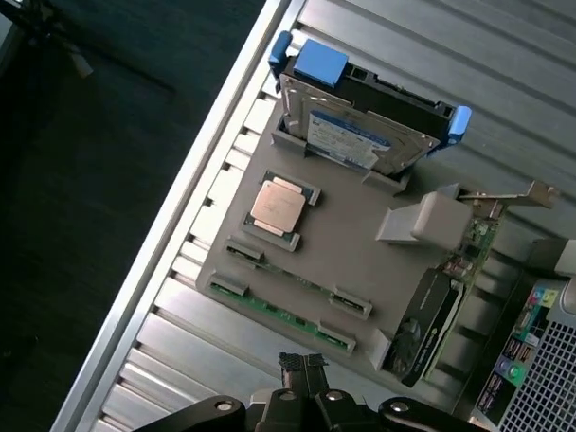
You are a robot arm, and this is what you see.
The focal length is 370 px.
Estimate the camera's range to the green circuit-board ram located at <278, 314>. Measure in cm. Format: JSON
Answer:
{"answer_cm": 34.0}
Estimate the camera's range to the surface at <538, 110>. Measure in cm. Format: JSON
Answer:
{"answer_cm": 37.0}
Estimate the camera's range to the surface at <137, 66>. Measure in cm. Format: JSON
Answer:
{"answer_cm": 129.0}
